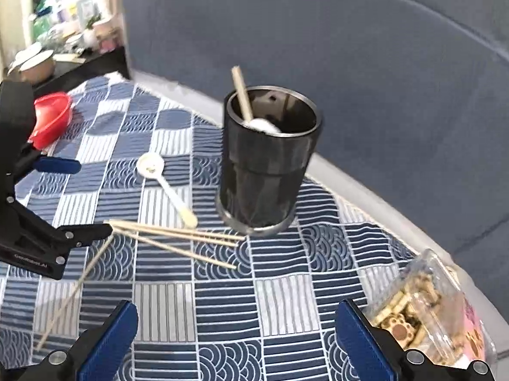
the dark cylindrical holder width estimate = 9.1 cm
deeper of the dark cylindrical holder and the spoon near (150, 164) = The spoon
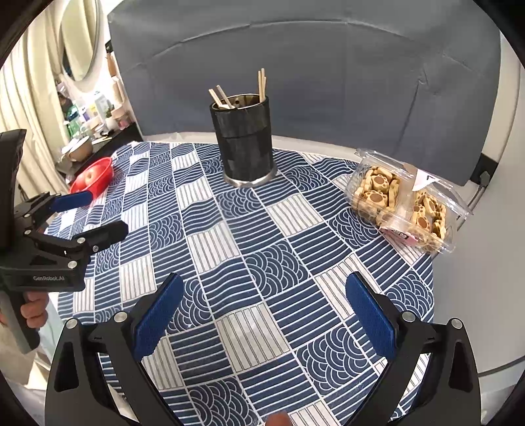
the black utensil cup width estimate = 9.5 cm
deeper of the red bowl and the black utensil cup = The red bowl
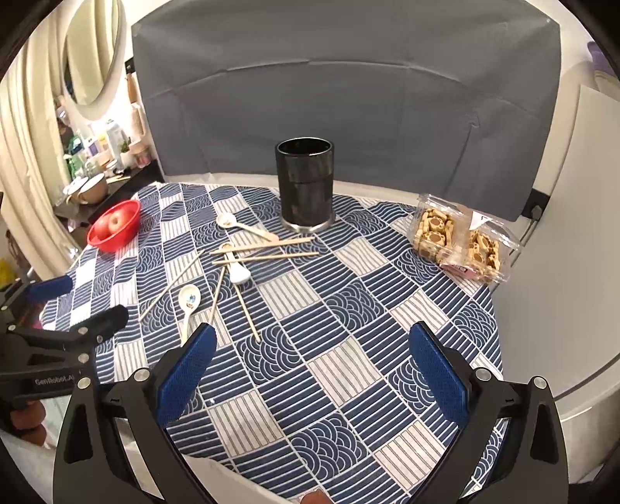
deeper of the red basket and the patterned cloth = The red basket
